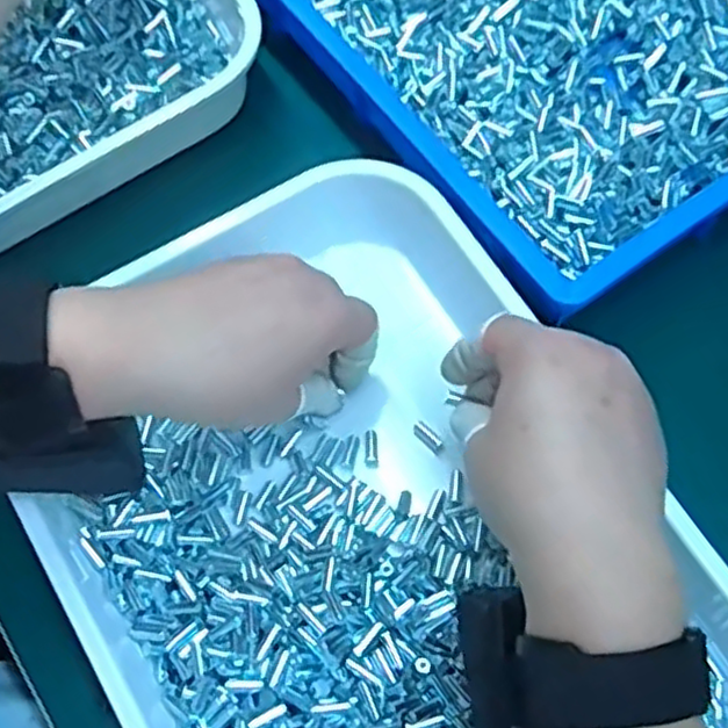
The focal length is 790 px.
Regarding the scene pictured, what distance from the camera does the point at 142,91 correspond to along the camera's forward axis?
46.8 cm

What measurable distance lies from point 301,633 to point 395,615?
0.139ft

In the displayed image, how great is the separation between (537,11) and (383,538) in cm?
30.8

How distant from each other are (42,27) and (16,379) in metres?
0.29

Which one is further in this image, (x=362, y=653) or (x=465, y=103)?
(x=465, y=103)

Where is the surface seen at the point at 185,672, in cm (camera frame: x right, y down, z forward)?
(-7.6, 13.2, 32.0)

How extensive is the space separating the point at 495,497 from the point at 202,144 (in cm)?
29.6

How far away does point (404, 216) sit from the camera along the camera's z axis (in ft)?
1.31

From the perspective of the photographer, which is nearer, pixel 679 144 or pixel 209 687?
pixel 209 687

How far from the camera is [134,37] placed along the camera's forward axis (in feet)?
1.59

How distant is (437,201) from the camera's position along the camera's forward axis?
0.39 metres

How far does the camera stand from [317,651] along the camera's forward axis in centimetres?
30.9

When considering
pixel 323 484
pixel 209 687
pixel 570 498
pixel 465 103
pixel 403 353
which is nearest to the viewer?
pixel 570 498

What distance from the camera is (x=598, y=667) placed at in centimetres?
22.0

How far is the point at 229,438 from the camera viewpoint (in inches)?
15.04

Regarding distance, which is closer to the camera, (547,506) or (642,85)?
(547,506)

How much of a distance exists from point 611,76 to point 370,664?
1.139 ft

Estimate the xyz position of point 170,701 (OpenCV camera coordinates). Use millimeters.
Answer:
(-82, 142, 313)

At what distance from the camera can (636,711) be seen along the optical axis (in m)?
0.22

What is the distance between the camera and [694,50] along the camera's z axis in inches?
18.18

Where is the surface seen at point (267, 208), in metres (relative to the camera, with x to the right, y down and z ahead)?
(-0.046, -0.071, 0.399)

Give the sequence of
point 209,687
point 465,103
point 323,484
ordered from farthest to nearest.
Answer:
1. point 465,103
2. point 323,484
3. point 209,687

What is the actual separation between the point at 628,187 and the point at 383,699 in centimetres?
28.5
